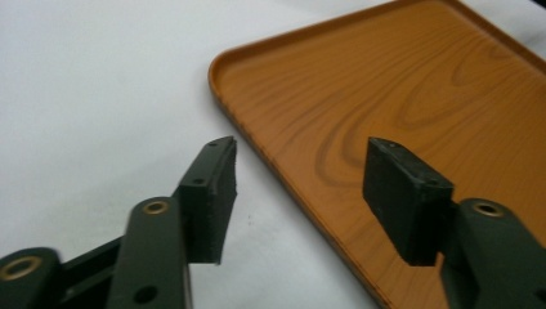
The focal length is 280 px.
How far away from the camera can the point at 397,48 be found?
292mm

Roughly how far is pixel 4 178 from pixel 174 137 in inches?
3.43

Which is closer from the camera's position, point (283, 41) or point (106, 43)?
point (106, 43)

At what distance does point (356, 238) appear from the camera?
0.551 feet

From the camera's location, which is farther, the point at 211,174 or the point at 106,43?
the point at 106,43

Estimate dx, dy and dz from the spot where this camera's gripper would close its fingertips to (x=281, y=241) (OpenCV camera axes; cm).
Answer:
(-0.5, 4.8, 4.8)

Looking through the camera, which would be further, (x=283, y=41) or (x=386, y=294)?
(x=283, y=41)

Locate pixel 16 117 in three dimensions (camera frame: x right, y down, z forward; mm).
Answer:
(-150, -22, 162)

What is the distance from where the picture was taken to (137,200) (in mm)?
154

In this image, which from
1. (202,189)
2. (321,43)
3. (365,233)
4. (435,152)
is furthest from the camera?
(321,43)

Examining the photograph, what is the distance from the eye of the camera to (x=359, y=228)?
6.78 inches

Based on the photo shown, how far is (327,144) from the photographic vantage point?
0.660 feet

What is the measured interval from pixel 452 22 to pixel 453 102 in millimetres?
160

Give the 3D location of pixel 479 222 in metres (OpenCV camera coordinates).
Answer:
(0.048, 0.016, 0.064)

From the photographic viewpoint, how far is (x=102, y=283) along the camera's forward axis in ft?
0.20

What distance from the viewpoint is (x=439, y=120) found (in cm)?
24.7

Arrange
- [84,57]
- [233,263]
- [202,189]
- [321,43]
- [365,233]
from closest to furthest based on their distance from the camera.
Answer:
[202,189], [233,263], [365,233], [84,57], [321,43]

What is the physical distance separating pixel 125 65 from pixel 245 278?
16.7cm

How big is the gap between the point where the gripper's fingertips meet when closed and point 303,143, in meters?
0.09

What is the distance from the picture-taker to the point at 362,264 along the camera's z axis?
16.0cm

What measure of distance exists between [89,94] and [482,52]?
1.342ft

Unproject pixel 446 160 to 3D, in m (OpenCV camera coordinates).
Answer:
(0.138, 0.004, 0.222)

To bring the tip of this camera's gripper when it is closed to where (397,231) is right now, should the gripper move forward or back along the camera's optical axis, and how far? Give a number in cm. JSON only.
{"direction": "back", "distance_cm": 2.9}

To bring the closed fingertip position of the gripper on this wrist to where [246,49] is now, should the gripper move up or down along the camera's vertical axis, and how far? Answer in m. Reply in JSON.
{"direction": "up", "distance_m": 0.084}

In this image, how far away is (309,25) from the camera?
0.832 feet

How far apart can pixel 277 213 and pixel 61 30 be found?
20.5 cm

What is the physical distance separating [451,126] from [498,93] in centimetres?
10.4
